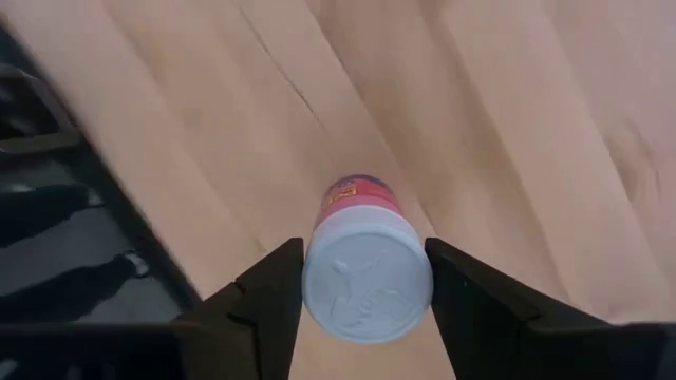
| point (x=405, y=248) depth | 9.2 cm |
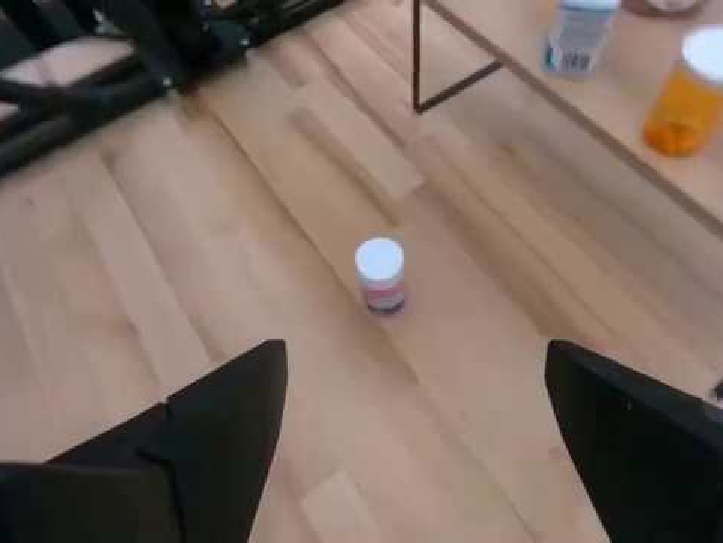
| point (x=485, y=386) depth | 40.4 cm |
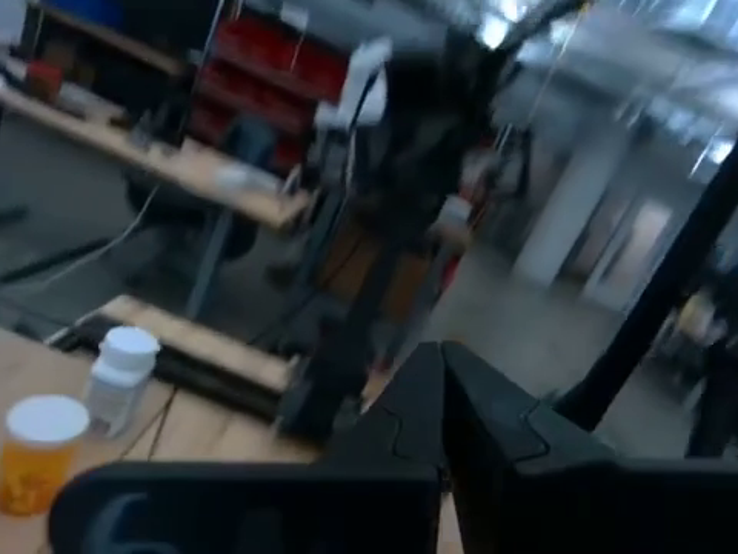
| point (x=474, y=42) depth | 42.4 cm |
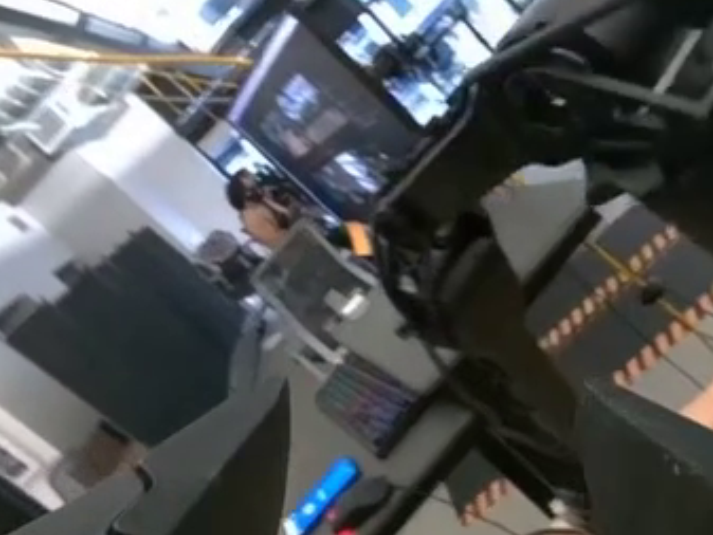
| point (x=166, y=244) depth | 505.9 cm |
